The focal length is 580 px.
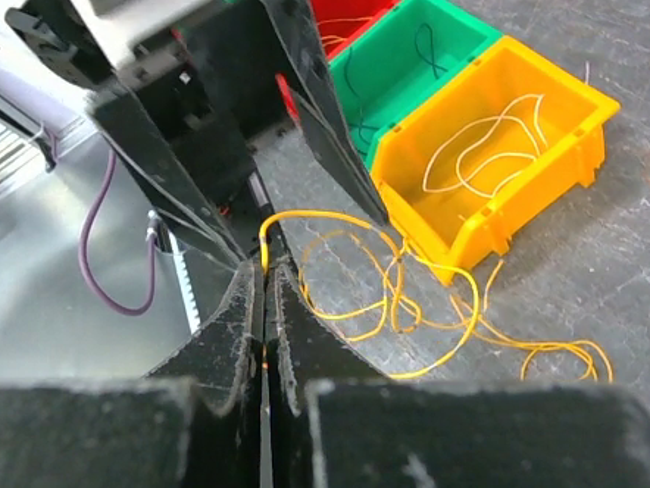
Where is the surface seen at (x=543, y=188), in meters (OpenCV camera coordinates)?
(0.168, -0.044, 0.459)

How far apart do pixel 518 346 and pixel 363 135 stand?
26.6 centimetres

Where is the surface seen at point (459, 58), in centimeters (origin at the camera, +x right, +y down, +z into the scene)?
(13.6, -19.0, 58.7)

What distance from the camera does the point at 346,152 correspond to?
27.5 cm

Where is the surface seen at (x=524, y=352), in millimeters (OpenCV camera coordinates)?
(150, 81, 458)

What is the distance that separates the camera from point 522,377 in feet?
1.47

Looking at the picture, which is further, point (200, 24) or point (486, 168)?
point (486, 168)

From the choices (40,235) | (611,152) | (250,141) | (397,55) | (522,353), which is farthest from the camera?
(40,235)

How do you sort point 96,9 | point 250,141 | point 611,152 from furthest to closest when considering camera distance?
point 611,152, point 250,141, point 96,9

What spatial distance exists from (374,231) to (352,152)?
28.7 cm

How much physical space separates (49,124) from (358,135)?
527mm

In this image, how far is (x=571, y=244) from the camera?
1.567ft

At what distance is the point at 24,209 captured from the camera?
2.696ft

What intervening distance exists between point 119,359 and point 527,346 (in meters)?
0.41

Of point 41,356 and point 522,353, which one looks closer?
point 522,353

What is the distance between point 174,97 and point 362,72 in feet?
1.16

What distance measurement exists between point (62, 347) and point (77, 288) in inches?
2.95

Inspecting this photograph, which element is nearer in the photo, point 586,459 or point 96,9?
point 586,459

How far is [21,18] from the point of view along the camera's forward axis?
1.138ft

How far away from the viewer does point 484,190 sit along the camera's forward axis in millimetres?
523

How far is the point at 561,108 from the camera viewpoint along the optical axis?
1.558 ft

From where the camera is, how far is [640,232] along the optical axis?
460mm

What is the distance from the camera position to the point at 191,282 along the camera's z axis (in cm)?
62.2
